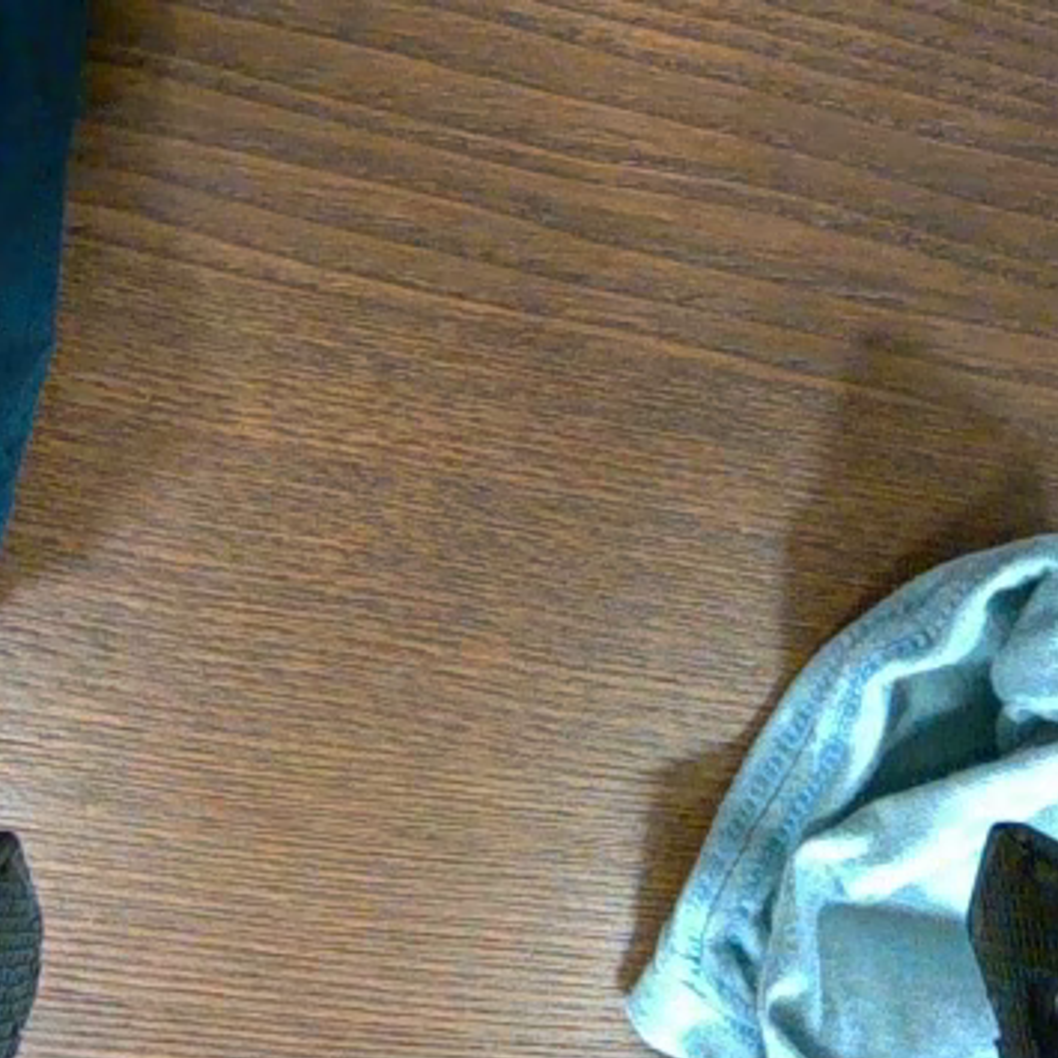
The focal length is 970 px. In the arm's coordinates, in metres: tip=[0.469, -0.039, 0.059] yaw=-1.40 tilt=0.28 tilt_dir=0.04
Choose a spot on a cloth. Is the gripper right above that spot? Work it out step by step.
Cloth: at (1017, 698)
Spot straight below the gripper: (496, 669)
Gap right in the image ≈ 0.079 m
Gap up in the image ≈ 0.001 m
Image right, in the arm's axes = (cos(yaw), sin(yaw)) = (cos(-1.40), sin(-1.40)) = (0.170, -0.985)
Image up, in the arm's axes = (-sin(yaw), cos(yaw)) = (0.985, 0.170)
Move = gap right · image right + gap up · image up = 0.079 · (0.170, -0.985) + 0.001 · (0.985, 0.170) = (0.014, -0.078) m
New position = tip + move = (0.469, -0.039) + (0.014, -0.078) = (0.483, -0.117) m
Length of the move = √(0.014² + (-0.078)²) = 0.079 m
Lined up (within 0.02 m)? 0.079 ≥ 0.02, so no
